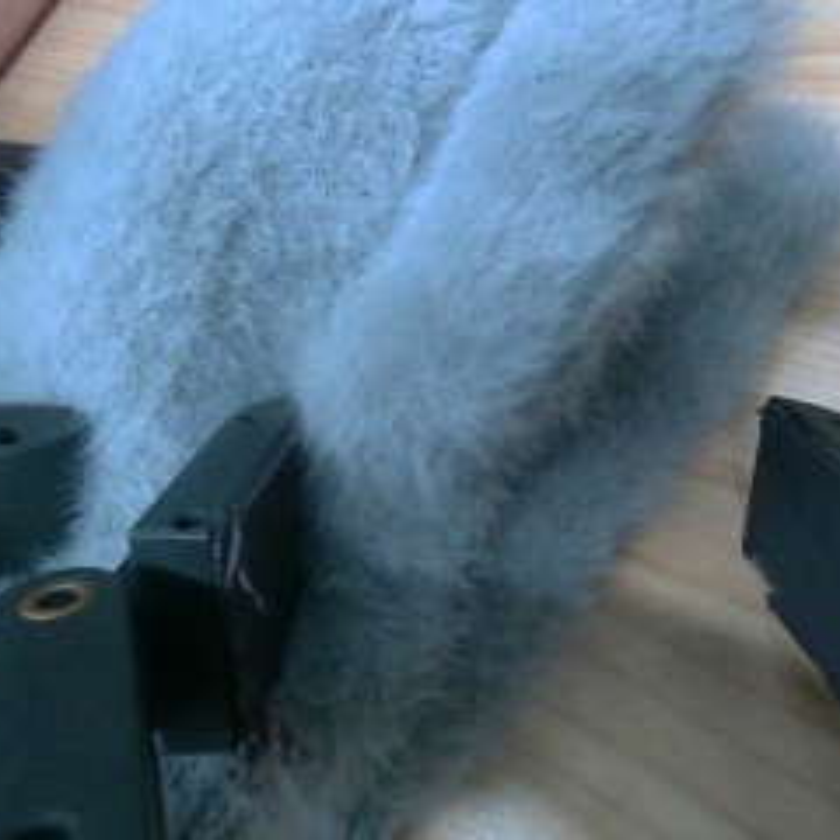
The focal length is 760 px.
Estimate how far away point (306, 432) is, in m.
0.081
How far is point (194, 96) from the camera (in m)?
0.091
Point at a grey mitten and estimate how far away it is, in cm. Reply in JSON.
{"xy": [449, 218], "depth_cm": 7.9}
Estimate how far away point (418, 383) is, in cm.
7.7
